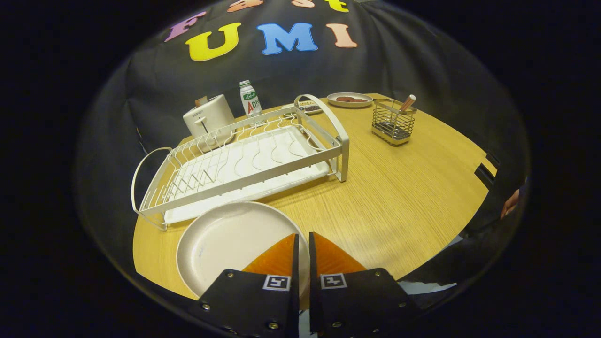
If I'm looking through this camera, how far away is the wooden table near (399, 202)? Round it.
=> ~8 inches.
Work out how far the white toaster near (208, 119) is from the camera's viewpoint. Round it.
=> ~14 inches.
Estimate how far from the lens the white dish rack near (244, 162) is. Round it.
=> ~13 inches.
